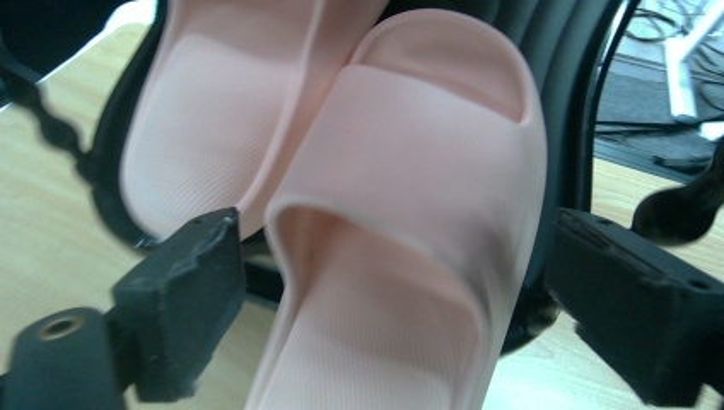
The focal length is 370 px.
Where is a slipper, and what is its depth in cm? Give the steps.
Position in the image: (410, 269)
Edge pixels: (271, 201), (535, 229)
Apparent span = sqrt((535 - 271)**2 + (229 - 201)**2) = 265 px
Actual span ~ 10.5 cm
Depth = focal length * actual span / apparent span = 370 * 10.5 / 265 = 14.7 cm
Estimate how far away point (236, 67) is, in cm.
19.2
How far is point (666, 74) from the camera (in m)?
1.406
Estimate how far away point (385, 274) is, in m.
0.159
